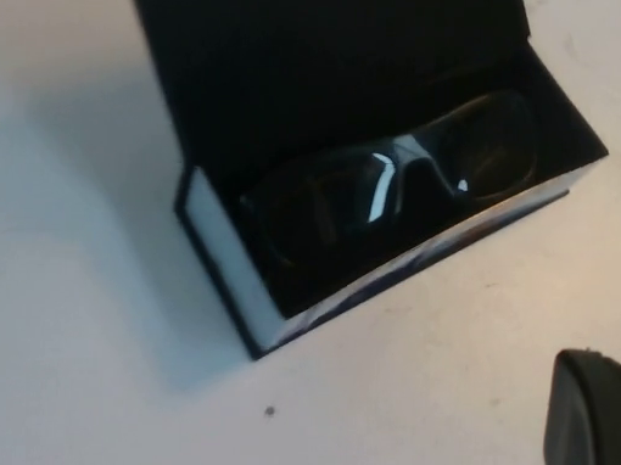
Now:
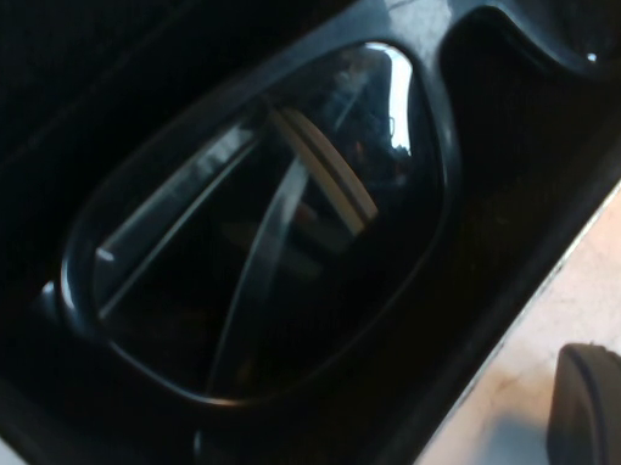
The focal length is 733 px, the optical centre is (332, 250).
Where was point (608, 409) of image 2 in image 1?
on the gripper
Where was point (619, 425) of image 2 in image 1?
on the gripper
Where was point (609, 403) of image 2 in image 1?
on the gripper
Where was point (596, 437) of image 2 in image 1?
on the gripper
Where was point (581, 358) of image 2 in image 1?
on the gripper
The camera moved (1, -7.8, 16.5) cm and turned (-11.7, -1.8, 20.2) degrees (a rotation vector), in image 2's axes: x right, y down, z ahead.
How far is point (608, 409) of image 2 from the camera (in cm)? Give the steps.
In image 1: it moves with the camera, so can't triangulate
Estimated depth ~ 9.1 cm
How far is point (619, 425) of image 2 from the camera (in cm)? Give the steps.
In image 1: it moves with the camera, so can't triangulate
Estimated depth ~ 8.7 cm
